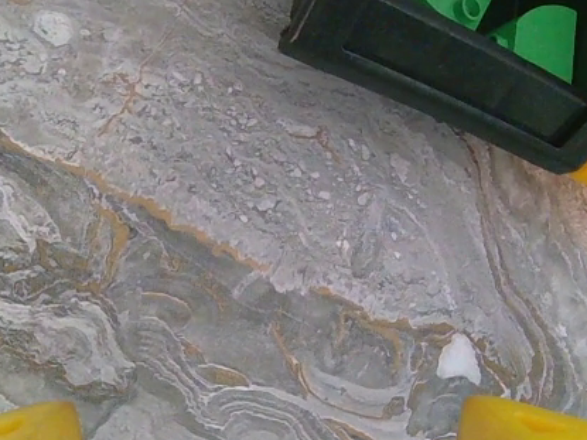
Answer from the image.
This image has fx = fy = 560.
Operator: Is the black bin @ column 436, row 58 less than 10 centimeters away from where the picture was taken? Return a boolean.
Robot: False
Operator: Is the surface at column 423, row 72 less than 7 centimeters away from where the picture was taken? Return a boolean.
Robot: False
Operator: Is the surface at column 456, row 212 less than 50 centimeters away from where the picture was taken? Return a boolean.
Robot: True
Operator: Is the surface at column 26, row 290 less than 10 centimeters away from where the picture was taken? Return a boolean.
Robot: False
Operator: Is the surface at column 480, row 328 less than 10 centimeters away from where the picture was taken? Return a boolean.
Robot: False
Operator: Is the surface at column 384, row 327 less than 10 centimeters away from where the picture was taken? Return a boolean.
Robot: False
